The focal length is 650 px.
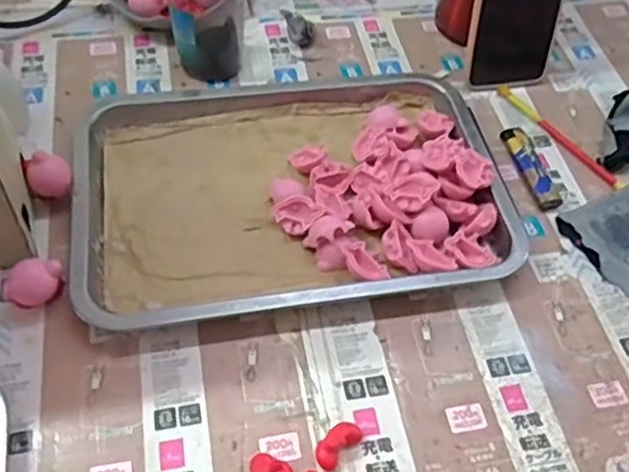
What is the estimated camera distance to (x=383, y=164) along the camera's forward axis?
0.50 meters

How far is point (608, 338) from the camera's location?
17.45 inches

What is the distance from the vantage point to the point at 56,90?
1.793 ft

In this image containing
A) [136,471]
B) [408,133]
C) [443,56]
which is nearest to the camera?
[136,471]

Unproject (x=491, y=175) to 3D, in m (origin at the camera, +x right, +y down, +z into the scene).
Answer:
(0.131, -0.045, 0.484)

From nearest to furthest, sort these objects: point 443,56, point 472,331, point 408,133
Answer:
point 472,331 → point 408,133 → point 443,56

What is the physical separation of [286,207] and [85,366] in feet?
0.57

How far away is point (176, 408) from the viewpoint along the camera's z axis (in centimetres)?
39.5

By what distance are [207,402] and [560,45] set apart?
1.534ft

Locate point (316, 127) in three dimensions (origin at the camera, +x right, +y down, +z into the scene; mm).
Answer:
(2, -89, 536)

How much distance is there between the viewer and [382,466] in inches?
15.06

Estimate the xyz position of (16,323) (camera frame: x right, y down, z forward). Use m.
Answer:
(-0.191, 0.056, 0.419)

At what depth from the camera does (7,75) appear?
48.4 cm

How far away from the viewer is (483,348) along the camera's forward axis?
0.43 meters

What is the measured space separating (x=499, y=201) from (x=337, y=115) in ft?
0.51

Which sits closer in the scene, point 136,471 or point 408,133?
point 136,471

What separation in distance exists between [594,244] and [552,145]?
0.346 ft

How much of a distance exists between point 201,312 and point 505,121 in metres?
0.31

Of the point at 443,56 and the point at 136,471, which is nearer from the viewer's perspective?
the point at 136,471

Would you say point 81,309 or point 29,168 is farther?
point 29,168

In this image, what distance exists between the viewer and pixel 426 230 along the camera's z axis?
469 mm

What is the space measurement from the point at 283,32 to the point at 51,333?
34.6 centimetres

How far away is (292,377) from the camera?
411mm
